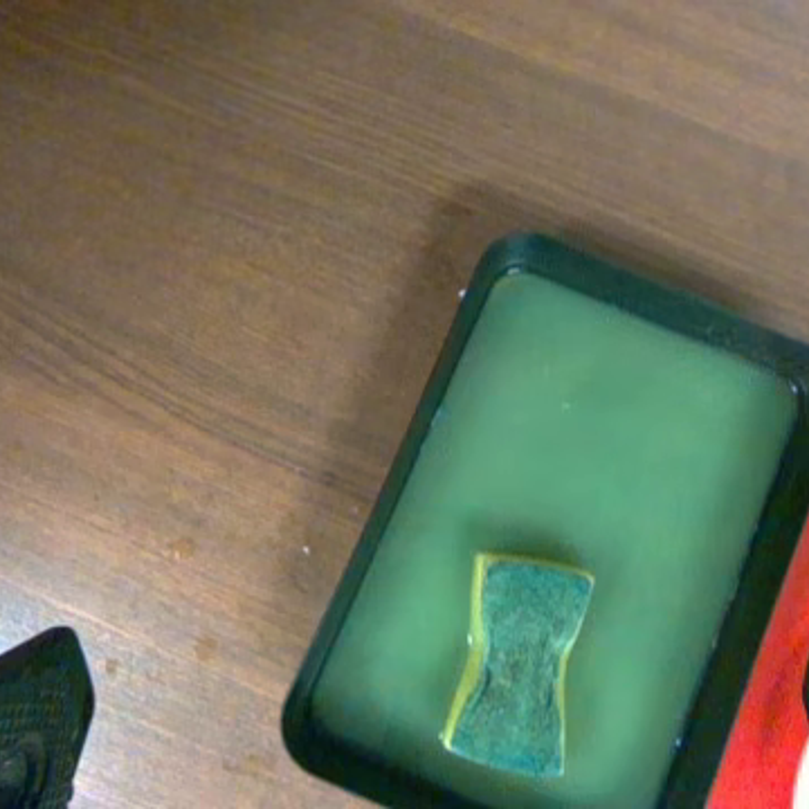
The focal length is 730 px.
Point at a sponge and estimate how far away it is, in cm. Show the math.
Pixel: (504, 731)
Endpoints: (468, 655), (565, 673)
Size in the image = √((565 - 468)² + (673 - 655)²) = 99 px
Actual size ≈ 4.6 cm
Depth = focal length · actual size / size in the image = 730 · 4.6 / 99 = 33.9 cm
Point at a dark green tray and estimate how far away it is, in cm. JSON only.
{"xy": [524, 255], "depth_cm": 38.0}
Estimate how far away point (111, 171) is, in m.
0.407
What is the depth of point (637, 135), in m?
0.414
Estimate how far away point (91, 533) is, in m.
0.372
